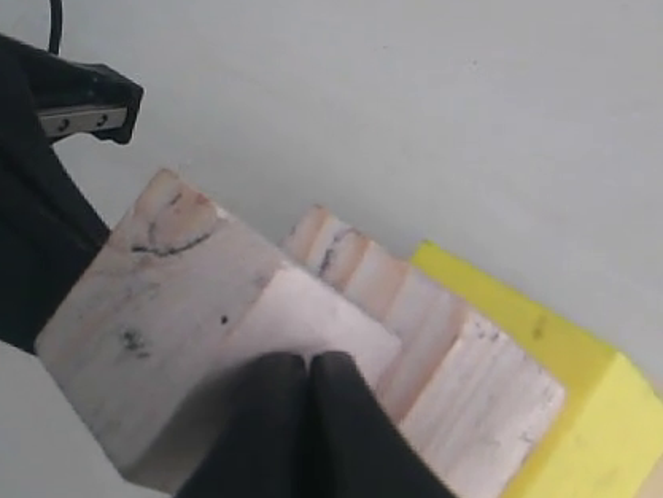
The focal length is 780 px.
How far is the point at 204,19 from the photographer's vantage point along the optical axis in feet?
1.853

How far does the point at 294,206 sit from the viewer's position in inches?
17.28

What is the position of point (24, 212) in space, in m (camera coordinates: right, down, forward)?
(-0.071, -0.008, 0.178)

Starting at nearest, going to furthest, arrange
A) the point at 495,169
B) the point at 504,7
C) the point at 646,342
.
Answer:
the point at 646,342 → the point at 495,169 → the point at 504,7

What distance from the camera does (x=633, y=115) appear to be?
35.2 cm

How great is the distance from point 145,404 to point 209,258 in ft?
0.078

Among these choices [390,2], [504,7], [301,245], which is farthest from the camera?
[390,2]

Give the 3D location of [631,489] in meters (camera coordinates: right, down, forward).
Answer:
(0.076, 0.061, 0.210)

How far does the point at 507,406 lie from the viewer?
0.160 meters

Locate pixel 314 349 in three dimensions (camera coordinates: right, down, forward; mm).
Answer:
(-3, 16, 126)

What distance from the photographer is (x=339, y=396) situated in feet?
0.334

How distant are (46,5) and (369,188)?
463 millimetres

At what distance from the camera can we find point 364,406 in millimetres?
99

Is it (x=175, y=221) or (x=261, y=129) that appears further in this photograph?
(x=261, y=129)

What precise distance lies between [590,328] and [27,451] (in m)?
0.336

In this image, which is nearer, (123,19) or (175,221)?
(175,221)

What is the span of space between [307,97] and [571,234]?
192 millimetres

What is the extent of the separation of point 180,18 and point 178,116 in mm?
99

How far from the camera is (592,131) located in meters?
0.360

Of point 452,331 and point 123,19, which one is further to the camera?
point 123,19

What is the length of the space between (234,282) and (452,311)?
4.5 centimetres

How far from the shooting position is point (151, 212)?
133 mm

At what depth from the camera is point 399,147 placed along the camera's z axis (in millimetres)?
416
